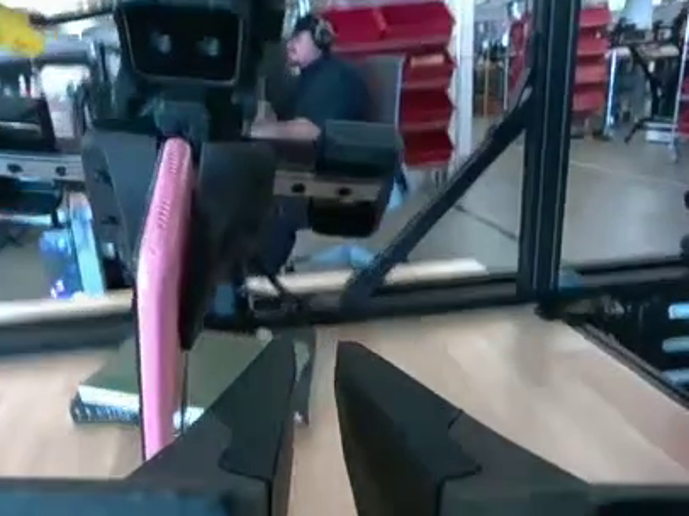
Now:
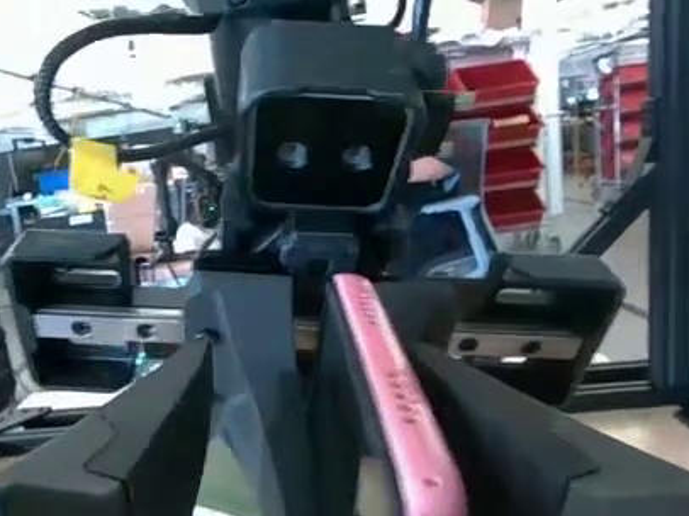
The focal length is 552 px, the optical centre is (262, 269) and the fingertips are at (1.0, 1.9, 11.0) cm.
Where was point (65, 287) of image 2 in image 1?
[1, 137]
